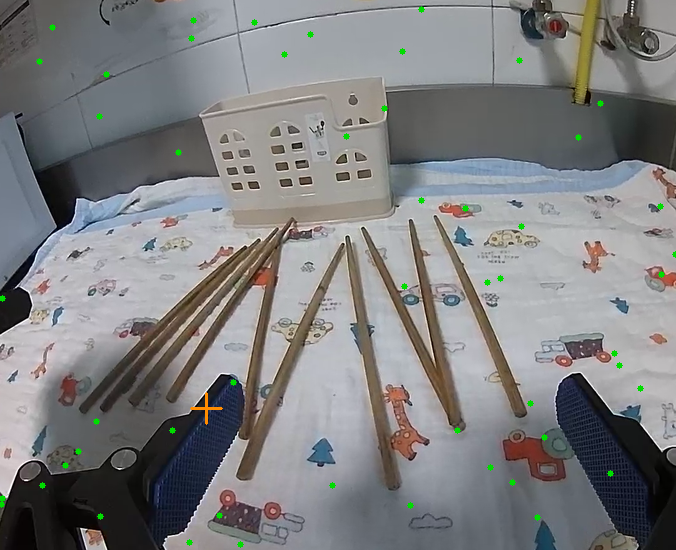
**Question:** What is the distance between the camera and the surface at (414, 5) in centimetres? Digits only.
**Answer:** 38.5

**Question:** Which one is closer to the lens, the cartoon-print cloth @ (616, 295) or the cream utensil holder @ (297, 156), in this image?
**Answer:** cartoon-print cloth

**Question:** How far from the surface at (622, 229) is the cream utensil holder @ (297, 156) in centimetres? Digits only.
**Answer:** 35.2

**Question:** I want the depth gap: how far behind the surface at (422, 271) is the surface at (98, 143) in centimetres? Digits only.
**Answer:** 23.3

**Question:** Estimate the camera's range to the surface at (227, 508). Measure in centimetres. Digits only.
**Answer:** 19.3

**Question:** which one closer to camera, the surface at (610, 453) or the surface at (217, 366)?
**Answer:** surface at (610, 453)

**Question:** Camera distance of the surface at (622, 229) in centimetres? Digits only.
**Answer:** 32.3

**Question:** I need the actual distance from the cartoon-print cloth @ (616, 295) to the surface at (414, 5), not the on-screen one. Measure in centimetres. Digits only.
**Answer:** 40.2

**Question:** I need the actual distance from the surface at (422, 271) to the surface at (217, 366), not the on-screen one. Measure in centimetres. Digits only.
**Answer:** 18.7

